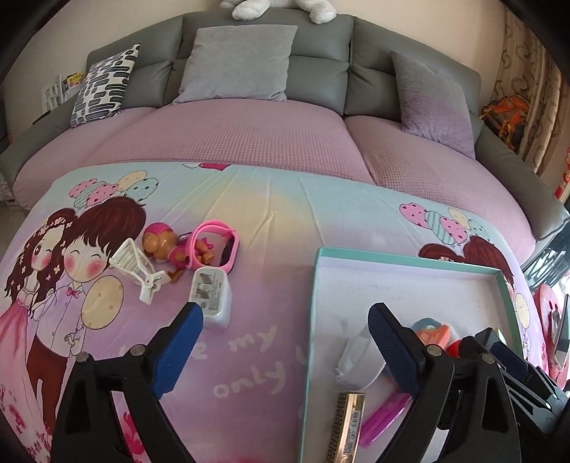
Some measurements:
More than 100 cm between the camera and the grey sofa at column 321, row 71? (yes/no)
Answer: No.
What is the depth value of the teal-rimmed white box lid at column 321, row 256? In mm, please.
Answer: The camera is 206 mm from the teal-rimmed white box lid at column 321, row 256.
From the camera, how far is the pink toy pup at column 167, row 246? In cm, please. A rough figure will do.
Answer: The depth is 19 cm.
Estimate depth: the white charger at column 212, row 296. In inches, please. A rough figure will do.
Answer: The white charger at column 212, row 296 sits about 6 in away.
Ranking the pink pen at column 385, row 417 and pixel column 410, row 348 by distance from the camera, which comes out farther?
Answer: Looks like the pink pen at column 385, row 417.
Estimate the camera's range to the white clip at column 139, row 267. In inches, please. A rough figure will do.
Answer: Looks like 6 in.
